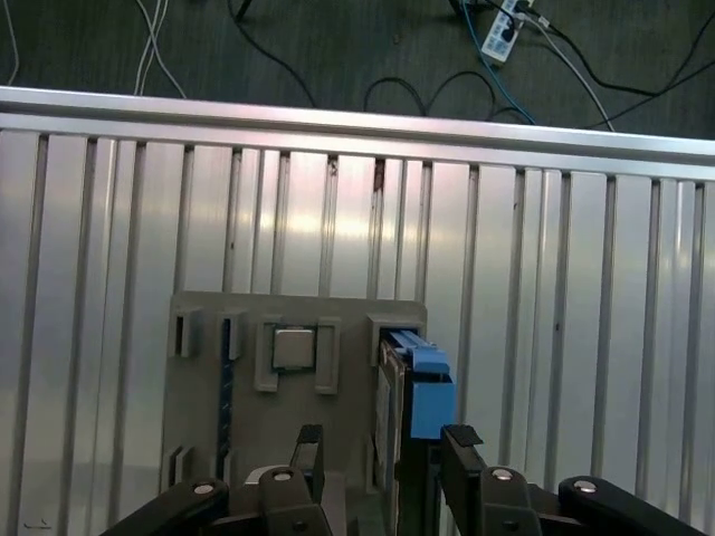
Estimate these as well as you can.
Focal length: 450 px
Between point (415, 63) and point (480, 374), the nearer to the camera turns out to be point (480, 374).
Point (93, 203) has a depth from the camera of 365 millimetres.
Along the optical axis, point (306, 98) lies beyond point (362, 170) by 844 millimetres.
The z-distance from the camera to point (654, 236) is 382 millimetres.
